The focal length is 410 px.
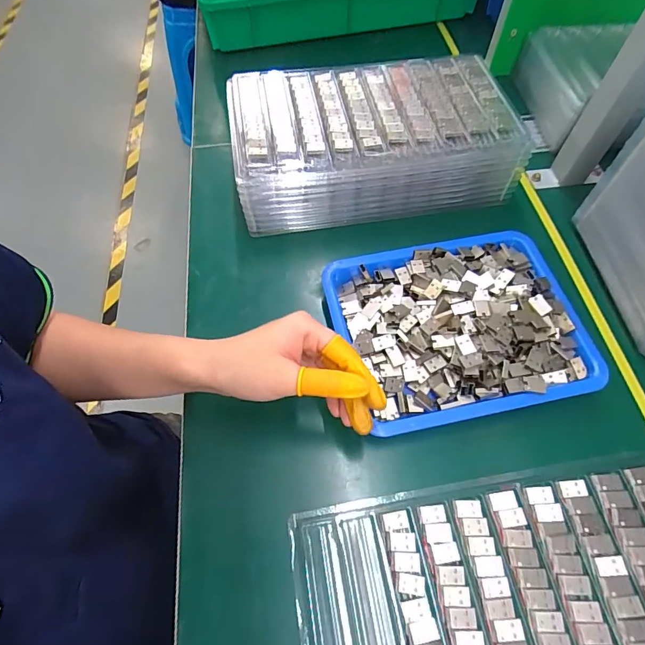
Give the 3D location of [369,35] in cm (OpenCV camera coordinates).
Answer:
(7.7, -46.7, 66.1)

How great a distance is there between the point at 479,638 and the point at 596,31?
671mm

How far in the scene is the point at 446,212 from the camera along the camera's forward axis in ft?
1.531

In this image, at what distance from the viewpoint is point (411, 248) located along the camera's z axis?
1.335ft

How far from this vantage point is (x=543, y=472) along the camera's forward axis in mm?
329

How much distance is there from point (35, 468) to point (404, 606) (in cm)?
24.8

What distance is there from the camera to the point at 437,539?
0.998 feet

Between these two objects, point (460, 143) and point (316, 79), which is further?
point (316, 79)

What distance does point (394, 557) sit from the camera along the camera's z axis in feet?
0.981

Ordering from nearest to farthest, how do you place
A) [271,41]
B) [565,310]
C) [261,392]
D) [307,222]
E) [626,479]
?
[261,392] → [626,479] → [565,310] → [307,222] → [271,41]

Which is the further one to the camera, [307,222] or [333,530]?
[307,222]

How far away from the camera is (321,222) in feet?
1.487

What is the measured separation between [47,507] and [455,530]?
26.5cm

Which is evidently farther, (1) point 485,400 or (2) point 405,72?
(2) point 405,72

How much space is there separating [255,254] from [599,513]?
14.99 inches

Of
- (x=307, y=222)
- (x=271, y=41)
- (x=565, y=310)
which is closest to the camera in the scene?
(x=565, y=310)

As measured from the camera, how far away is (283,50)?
0.652 meters

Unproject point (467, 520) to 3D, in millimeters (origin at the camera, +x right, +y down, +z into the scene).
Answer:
(109, 147, 310)

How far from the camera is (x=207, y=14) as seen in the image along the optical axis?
1.924 ft

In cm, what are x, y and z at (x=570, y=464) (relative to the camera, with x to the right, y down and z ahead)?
(19.9, 11.3, 33.3)

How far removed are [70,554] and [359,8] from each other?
741mm

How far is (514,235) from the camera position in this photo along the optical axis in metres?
0.414

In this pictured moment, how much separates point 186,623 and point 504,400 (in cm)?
28.7
